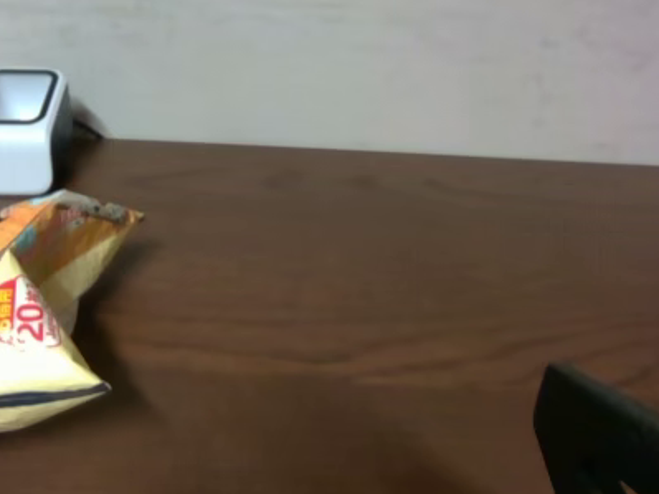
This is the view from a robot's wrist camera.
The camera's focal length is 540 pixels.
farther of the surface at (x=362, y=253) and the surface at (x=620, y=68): The surface at (x=620, y=68)
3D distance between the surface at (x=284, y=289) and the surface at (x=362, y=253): 8.1 cm
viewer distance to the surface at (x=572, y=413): 9.2 cm
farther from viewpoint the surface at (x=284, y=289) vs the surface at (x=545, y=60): The surface at (x=545, y=60)
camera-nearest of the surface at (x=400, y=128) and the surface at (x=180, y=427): The surface at (x=180, y=427)
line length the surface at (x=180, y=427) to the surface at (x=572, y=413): 23.1 cm
